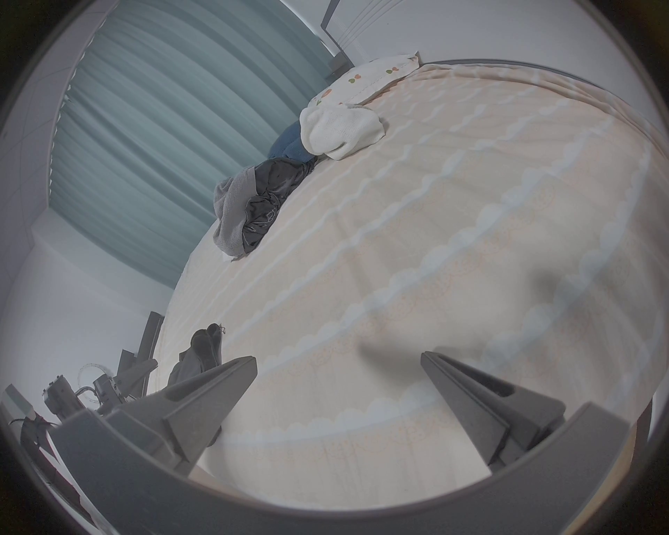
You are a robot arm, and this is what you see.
farther target (the point at (262, 229), the point at (455, 310)): The point at (262, 229).
nearer of the point at (229, 171) and the point at (185, 253): The point at (229, 171).
the point at (327, 327) range from camera: 16.2 cm.
the point at (268, 129) camera depth: 113.8 cm.
lens-to-point at (208, 362) distance: 24.2 cm.
3D dist the point at (208, 362) to the point at (455, 310): 34.6 cm.
est. distance the point at (268, 129) to the point at (262, 229): 130.0 cm.
